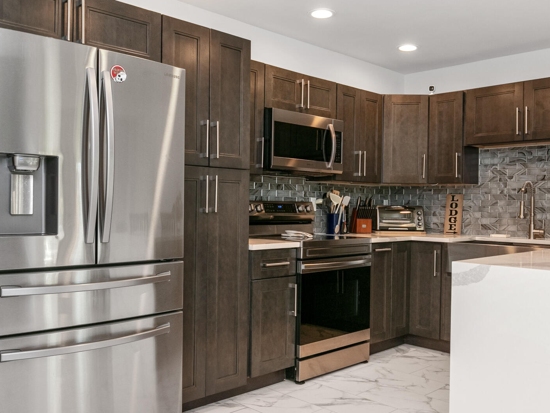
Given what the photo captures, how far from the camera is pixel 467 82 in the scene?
503 cm

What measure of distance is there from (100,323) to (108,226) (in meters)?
0.41

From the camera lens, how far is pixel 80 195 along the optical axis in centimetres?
239

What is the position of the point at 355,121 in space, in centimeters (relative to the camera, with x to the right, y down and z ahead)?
(67, -70, 472)

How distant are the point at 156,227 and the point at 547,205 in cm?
332

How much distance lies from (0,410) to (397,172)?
11.9 feet

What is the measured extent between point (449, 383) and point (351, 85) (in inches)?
111

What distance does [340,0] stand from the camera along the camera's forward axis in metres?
3.57

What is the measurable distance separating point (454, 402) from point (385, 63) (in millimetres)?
3416

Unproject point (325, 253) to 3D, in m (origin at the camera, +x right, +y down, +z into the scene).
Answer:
(0.35, 0.32, 3.88)

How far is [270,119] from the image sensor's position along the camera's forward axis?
3928mm

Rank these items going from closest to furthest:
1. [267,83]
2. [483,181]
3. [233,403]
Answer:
[233,403], [267,83], [483,181]

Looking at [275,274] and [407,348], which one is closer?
[275,274]

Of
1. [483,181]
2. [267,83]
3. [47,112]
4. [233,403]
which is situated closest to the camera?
[47,112]

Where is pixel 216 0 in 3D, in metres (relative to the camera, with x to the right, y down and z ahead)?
(-0.36, -1.30, 3.63)

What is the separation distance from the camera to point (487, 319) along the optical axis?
8.01 feet

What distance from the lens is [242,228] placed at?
335cm

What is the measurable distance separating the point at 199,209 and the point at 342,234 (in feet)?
6.49

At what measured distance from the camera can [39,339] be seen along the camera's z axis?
2310 mm

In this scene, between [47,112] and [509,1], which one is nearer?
[47,112]

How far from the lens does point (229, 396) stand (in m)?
3.47

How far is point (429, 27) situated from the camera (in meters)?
4.04

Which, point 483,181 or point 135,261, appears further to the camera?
point 483,181
